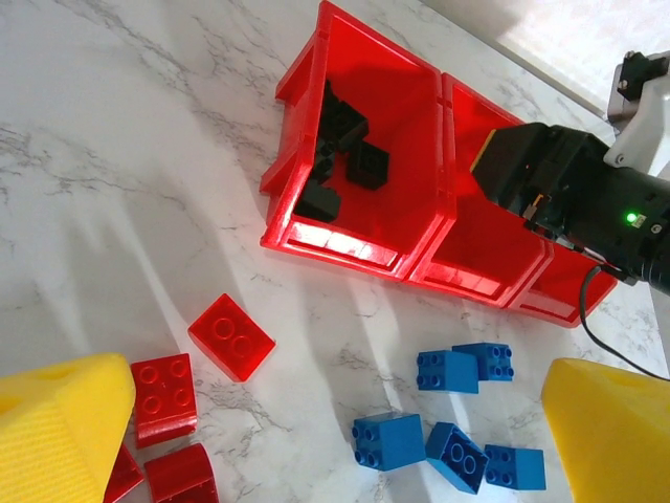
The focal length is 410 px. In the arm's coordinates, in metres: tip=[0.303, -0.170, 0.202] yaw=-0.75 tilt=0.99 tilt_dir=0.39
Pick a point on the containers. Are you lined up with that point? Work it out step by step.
Containers: at (345, 246)
Going straight down, the gripper lands at: (175, 387)
Error right in the picture ~ 0.101 m
Error up in the picture ~ 0.100 m
Picture right, in the arm's axes = (cos(yaw), sin(yaw)) = (cos(-0.75), sin(-0.75)) = (0.732, -0.682)
Picture up, in the arm's axes = (-sin(yaw), cos(yaw)) = (0.682, 0.732)
Move = error right * picture right + error up * picture up = 0.101 * (0.732, -0.682) + 0.100 * (0.682, 0.732) = (0.142, 0.004) m
Target = tip + move = (0.303, -0.170) + (0.142, 0.004) = (0.445, -0.166) m
Distance to move = sqrt(0.142**2 + 0.004**2) = 0.142 m
Lined up (within 0.02 m)? 0.142 >= 0.02, so no
